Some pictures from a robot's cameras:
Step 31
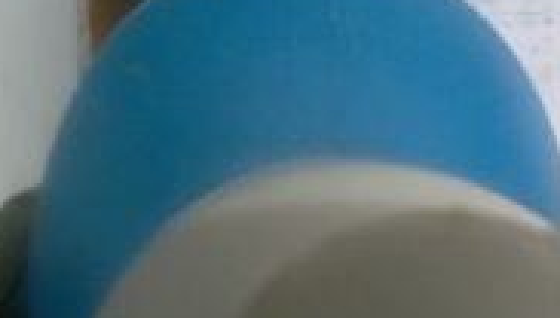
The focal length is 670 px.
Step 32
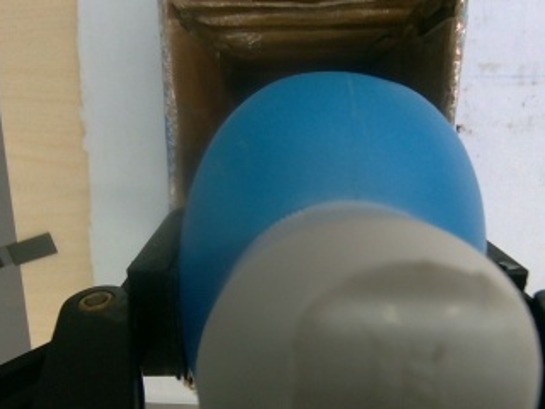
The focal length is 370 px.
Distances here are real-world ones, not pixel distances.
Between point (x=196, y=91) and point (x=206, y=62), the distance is 2.4 cm.
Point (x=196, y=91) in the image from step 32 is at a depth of 15.9 cm.
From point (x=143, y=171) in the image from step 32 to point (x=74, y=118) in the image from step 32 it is 7.8 cm.
